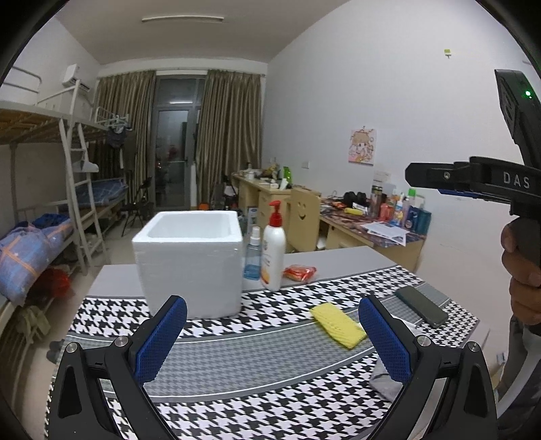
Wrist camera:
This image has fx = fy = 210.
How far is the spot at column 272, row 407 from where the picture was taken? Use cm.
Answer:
20.3cm or so.
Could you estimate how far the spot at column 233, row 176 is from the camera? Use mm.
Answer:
The spot at column 233, row 176 sits about 3409mm away.
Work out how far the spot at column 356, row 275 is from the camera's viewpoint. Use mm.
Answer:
Roughly 551mm.
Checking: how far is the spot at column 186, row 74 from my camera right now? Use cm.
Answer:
Its depth is about 272.1cm.
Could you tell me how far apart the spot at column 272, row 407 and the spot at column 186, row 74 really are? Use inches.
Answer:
Looks like 170.9in.
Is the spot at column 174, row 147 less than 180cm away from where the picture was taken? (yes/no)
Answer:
No.
